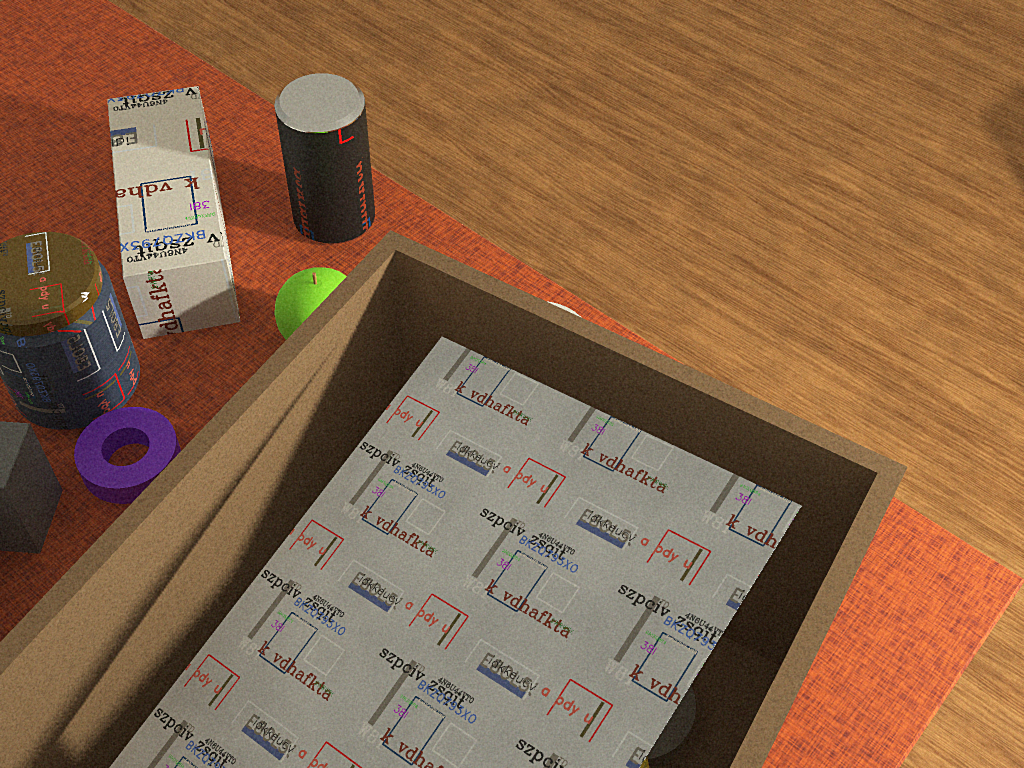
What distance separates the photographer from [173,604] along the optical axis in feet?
2.03

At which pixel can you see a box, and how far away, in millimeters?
(170, 213), 898 millimeters

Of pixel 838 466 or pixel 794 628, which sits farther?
pixel 794 628

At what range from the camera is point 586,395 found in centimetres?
66.9

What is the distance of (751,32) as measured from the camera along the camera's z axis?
2.41 meters

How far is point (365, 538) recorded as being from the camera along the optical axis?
58.9 centimetres

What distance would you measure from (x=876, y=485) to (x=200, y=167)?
577mm

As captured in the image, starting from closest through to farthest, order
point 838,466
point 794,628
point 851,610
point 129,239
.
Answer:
1. point 838,466
2. point 794,628
3. point 851,610
4. point 129,239

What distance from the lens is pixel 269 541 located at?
0.69m

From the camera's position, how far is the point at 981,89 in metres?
2.32

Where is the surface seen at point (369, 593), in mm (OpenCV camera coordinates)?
(-67, 98, 573)

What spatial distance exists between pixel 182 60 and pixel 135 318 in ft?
1.02

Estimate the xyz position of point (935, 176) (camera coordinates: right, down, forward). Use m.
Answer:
(0.748, -0.366, 2.164)

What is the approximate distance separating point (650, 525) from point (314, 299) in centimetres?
39.1

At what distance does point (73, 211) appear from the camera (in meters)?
0.99

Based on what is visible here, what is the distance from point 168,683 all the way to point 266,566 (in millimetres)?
110

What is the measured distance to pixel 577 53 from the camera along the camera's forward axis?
7.741 feet

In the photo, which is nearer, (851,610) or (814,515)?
(814,515)
